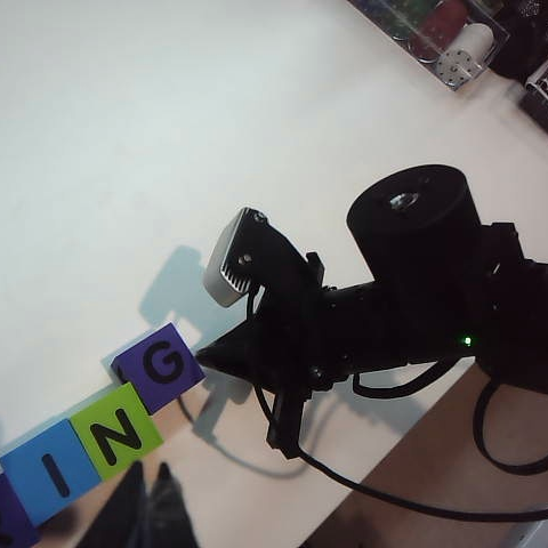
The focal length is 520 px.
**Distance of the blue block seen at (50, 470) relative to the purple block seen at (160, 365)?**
About 10.2 cm

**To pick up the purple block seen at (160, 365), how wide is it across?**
About 4.9 cm

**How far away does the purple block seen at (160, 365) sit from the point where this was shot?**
About 38.8 cm

